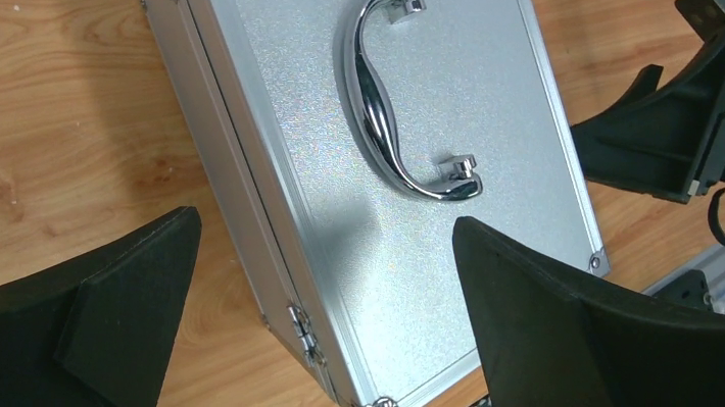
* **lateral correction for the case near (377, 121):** right
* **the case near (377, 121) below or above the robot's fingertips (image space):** above
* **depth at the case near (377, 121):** 171 millimetres
